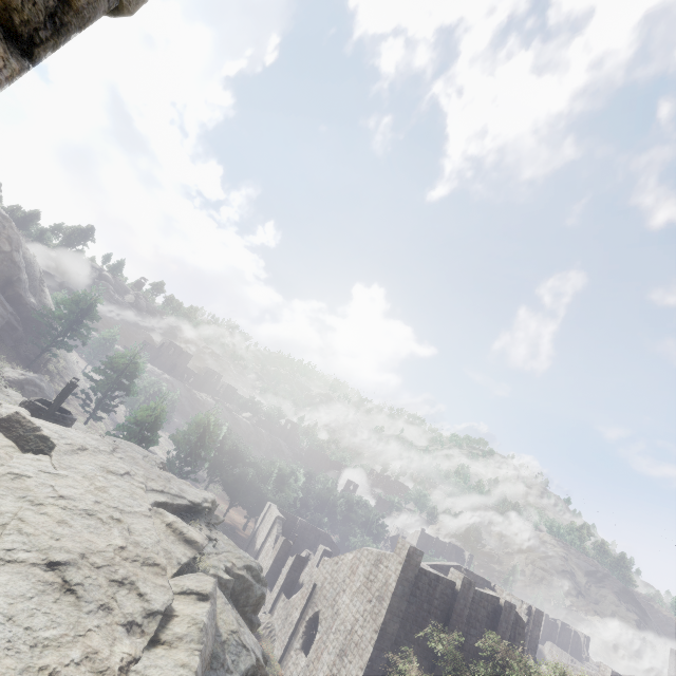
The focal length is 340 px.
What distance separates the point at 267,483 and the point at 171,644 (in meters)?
57.3

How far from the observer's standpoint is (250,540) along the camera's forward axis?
149 ft

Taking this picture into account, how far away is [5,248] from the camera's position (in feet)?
133

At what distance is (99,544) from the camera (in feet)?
20.1

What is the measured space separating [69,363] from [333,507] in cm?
5886

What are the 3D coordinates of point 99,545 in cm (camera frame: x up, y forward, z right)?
(-375, 611, -431)

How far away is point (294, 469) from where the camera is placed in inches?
2351

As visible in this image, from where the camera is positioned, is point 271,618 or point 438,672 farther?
point 271,618

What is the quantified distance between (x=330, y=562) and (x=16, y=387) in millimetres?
34635

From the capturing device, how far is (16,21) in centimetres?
161

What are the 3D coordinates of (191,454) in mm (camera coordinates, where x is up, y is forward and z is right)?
(-13036, 37750, -16339)

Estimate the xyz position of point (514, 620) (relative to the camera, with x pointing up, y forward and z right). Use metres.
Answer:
(-20.89, 24.98, 13.08)

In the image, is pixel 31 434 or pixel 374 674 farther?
pixel 374 674

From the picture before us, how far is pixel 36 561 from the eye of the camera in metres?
5.14

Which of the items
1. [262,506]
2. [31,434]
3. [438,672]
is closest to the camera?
[31,434]

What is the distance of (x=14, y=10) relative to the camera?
1591 millimetres

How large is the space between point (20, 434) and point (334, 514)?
78.6 metres

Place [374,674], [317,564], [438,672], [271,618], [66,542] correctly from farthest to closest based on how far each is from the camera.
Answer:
1. [317,564]
2. [271,618]
3. [438,672]
4. [374,674]
5. [66,542]

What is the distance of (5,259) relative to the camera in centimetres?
4122

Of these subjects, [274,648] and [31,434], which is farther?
[274,648]

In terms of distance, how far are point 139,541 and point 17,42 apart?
7899mm

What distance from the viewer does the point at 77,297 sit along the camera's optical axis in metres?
44.1

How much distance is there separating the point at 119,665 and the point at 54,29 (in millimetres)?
6571
